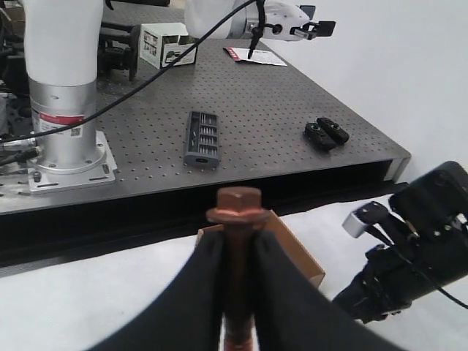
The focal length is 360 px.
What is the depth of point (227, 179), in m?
0.672
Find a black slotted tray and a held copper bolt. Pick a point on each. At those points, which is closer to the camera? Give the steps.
Black slotted tray: at (202, 138), depth ≈ 72.5 cm
Held copper bolt: at (234, 207), depth ≈ 10.8 cm
Compare the depths: 10.8 < 72.5
Answer: held copper bolt
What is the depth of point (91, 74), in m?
0.534
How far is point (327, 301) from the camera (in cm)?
7.7
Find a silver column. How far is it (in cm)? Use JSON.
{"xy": [62, 88], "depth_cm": 50.9}
